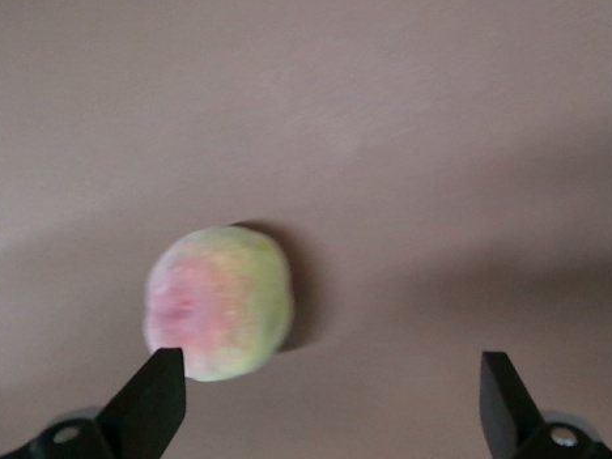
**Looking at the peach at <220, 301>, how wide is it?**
7.4 centimeters, roughly.

